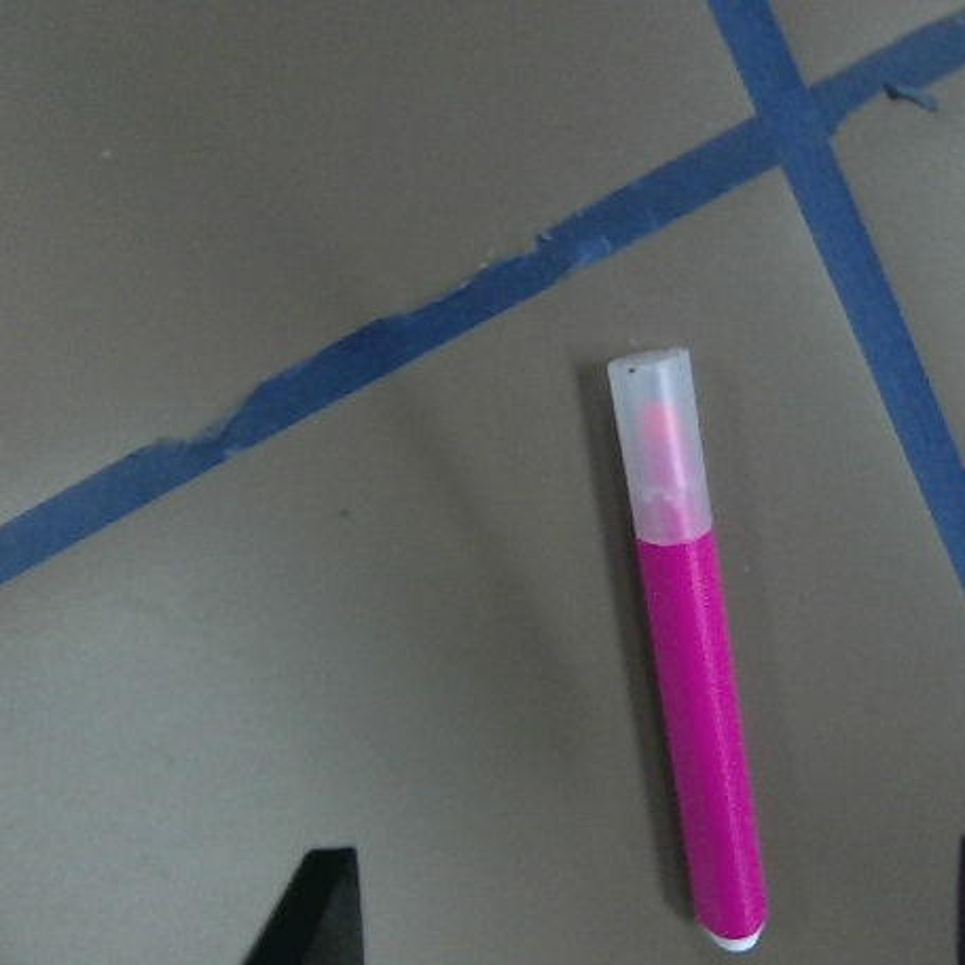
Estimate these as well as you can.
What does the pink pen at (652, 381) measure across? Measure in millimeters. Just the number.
15
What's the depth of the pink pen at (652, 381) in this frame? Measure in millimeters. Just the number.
183
